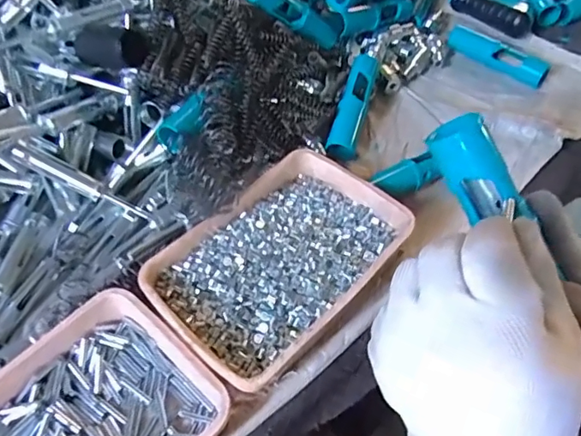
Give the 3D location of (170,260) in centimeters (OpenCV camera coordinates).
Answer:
(-9.7, 3.5, 41.5)

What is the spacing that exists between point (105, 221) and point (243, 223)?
0.415 ft

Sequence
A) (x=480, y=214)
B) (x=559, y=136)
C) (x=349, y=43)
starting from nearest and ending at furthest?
(x=480, y=214), (x=559, y=136), (x=349, y=43)

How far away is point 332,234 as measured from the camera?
1.438 ft

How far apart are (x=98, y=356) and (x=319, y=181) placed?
24.1 cm

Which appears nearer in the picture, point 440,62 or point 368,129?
point 368,129

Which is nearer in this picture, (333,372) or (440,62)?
(333,372)

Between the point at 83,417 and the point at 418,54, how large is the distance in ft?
1.690

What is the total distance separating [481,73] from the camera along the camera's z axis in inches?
23.81

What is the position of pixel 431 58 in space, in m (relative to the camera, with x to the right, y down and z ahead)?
(0.170, -0.192, 0.615)

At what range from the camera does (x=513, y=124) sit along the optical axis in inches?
21.09

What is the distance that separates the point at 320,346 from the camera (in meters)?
0.392

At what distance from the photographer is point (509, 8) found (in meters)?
0.635

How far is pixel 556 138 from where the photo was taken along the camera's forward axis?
512 millimetres

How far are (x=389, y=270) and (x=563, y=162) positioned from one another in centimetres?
22.4

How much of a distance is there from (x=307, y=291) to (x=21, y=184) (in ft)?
0.867

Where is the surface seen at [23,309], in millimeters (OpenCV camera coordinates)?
(-216, 74, 412)

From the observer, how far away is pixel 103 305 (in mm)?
385

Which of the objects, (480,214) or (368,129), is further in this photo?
(368,129)

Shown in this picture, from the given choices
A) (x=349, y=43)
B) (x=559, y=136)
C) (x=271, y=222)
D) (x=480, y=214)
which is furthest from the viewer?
(x=349, y=43)

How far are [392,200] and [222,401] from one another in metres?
0.213

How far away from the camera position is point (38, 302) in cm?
41.9

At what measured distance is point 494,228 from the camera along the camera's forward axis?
0.212 m
